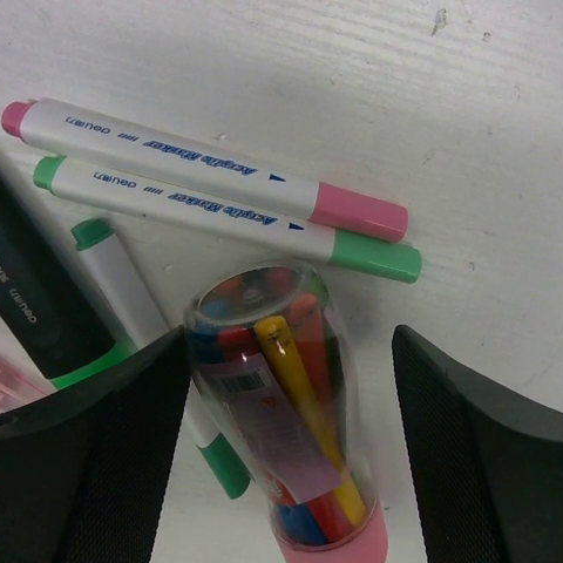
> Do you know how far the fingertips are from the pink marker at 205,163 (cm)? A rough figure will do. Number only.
7
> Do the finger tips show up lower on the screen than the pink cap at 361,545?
No
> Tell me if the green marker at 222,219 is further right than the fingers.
No
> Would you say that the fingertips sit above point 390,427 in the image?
Yes
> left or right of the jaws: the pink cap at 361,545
right
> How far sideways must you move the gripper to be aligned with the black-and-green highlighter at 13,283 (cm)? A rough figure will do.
left: 8
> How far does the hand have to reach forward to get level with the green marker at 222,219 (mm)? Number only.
30
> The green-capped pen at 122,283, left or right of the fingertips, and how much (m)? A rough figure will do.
left: 0.05
